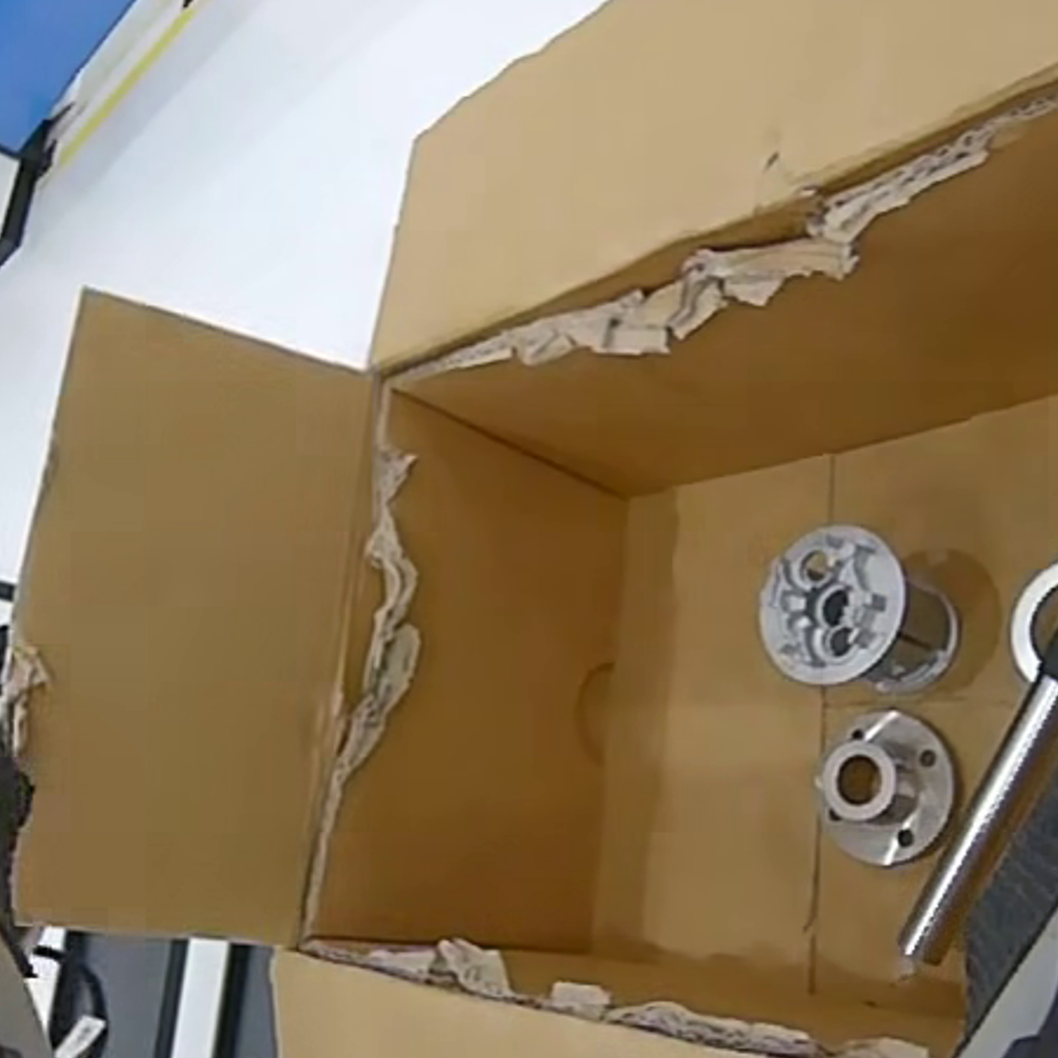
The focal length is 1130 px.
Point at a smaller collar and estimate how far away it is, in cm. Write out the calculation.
Location: (887, 784)
Opposite edges: (827, 824), (954, 757)
Apparent size = sqrt((954 - 827)^2 + (824 - 757)^2) = 144 px
True size: about 5.3 cm
Depth = focal length * true size / apparent size = 1130 * 5.3 / 144 = 41.6 cm
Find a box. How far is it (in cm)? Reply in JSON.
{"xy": [485, 643], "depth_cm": 48.5}
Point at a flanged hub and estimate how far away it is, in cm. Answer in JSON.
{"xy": [842, 605], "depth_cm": 39.8}
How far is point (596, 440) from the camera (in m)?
0.489
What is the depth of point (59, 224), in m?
4.171
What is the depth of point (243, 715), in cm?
41.7
